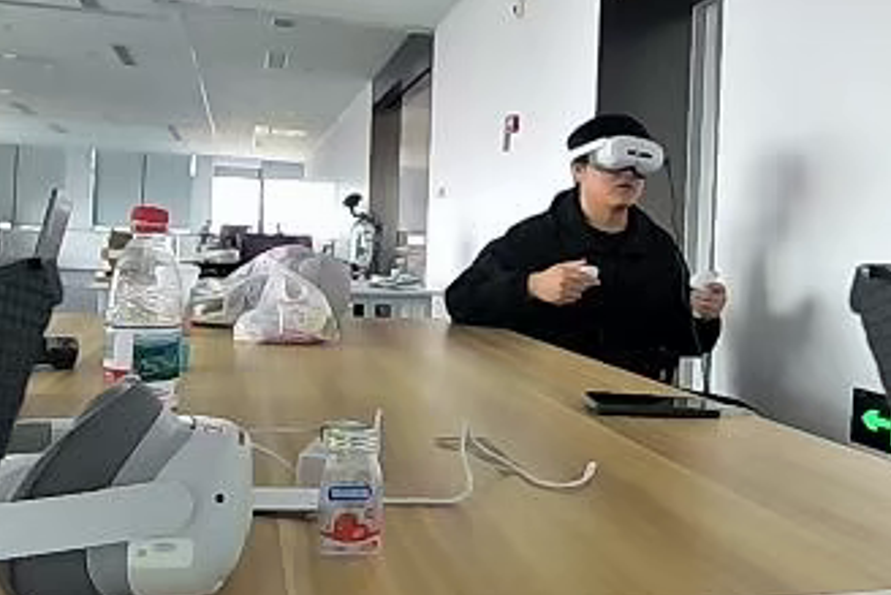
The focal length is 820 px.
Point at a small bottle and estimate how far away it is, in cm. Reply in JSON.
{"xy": [349, 509], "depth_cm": 51.0}
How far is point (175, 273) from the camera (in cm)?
69.6
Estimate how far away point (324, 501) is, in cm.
51.6
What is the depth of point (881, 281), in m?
0.082
